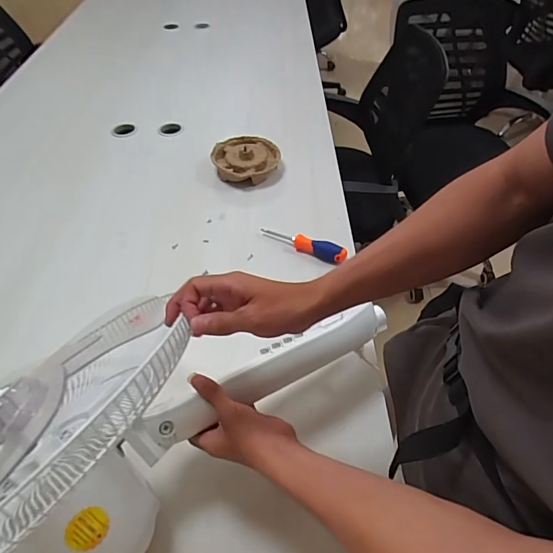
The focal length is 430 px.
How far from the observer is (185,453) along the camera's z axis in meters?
0.591

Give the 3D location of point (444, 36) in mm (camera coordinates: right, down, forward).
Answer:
(569, -810, 1371)

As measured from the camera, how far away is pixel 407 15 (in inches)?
50.13

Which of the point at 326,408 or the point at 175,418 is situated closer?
the point at 175,418

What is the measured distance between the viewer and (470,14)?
55.73 inches

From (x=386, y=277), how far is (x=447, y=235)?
7.2cm

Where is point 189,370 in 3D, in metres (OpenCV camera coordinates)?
(-0.104, 0.112, 0.544)

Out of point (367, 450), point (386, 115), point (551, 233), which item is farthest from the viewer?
point (386, 115)

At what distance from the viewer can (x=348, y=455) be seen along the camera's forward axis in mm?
593

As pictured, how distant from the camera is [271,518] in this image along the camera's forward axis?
56.9cm

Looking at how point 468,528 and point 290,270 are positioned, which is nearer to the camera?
point 468,528

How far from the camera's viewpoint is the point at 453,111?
1477 mm

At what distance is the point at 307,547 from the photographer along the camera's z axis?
0.551 m

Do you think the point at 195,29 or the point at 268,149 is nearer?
the point at 268,149

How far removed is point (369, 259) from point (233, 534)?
1.246ft

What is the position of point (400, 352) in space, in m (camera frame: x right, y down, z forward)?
(0.162, 0.098, 0.564)

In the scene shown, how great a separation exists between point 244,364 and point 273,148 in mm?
645

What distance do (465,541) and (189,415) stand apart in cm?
31.2

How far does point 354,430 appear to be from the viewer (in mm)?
619

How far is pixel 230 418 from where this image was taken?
48.4 cm

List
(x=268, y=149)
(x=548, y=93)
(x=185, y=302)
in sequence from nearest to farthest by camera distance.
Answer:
(x=185, y=302), (x=268, y=149), (x=548, y=93)

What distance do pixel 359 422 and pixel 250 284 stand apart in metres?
0.319

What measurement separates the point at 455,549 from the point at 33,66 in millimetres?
1563
